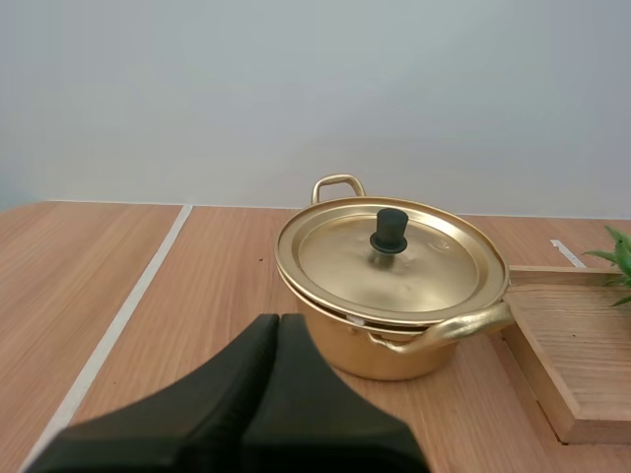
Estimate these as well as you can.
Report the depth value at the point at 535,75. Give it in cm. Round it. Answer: 41 cm.
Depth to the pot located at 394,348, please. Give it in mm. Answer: 225 mm.
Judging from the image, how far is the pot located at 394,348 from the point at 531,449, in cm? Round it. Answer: 11 cm.
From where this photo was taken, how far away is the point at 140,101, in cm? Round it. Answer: 42 cm.
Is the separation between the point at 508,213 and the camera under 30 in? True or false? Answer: True.
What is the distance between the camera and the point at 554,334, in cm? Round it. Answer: 31 cm.
